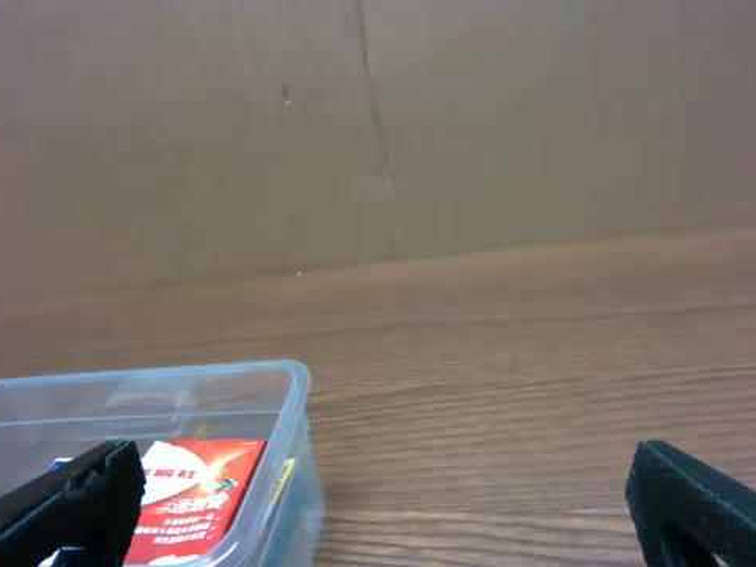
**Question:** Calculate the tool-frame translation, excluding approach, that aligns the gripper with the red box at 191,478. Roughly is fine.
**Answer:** It's 10 centimetres left and 13 centimetres down in the gripper's frame.

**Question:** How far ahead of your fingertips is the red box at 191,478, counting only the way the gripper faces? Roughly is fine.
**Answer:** Something like 13 centimetres.

